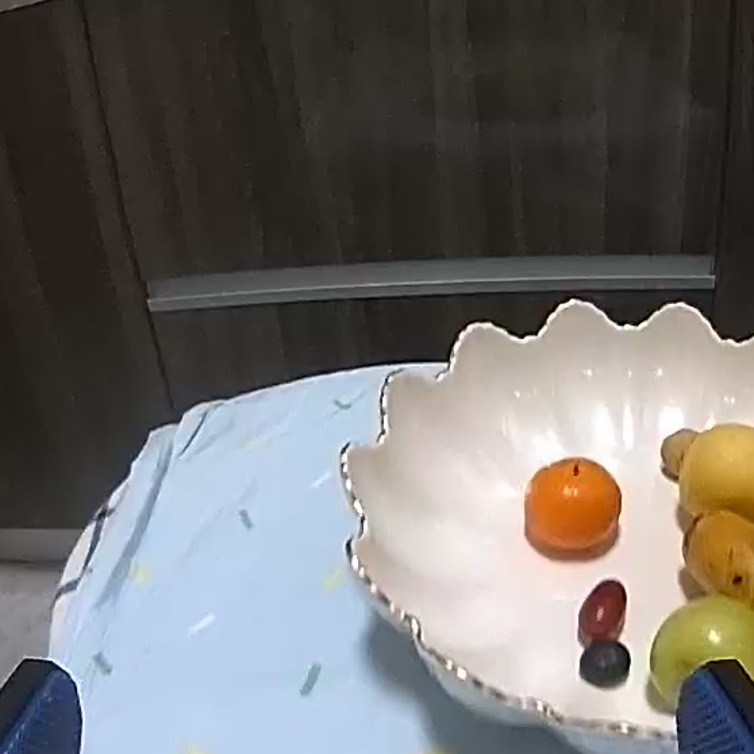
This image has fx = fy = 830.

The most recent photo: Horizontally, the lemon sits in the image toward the right.
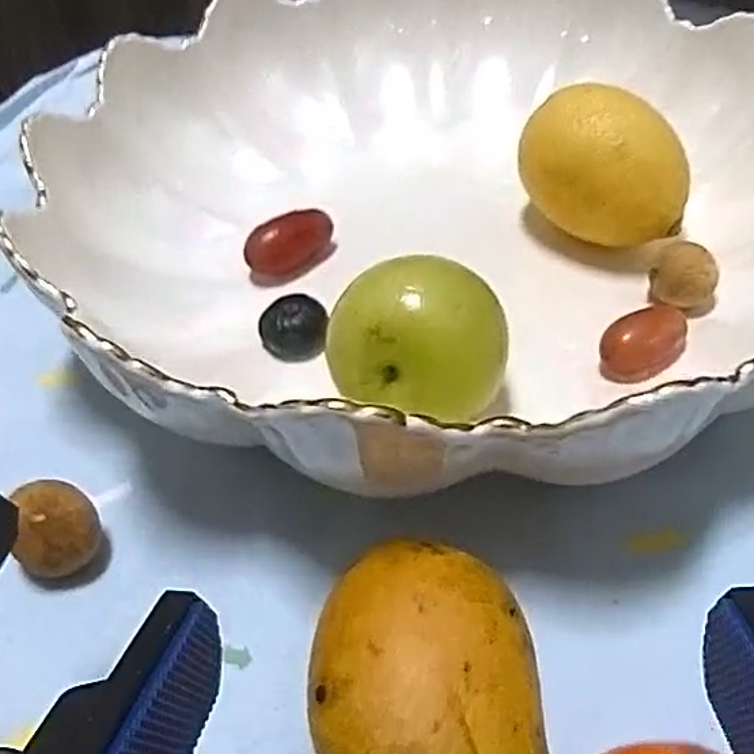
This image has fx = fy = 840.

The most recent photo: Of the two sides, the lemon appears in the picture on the right.
